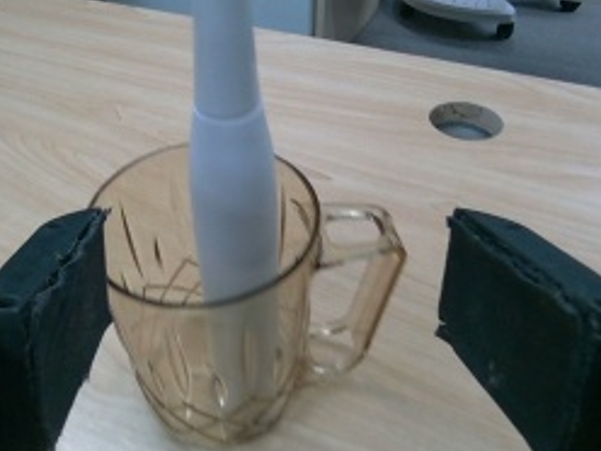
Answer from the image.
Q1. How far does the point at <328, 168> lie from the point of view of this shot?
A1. 13.7 in, roughly.

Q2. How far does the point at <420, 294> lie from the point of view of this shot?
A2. 10.9 in, roughly.

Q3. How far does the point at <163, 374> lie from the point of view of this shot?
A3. 7.0 in, roughly.

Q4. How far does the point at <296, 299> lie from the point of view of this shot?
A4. 6.7 in, roughly.

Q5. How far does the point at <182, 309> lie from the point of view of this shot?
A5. 5.5 in, roughly.

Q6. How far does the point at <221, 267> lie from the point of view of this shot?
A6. 6.0 in, roughly.

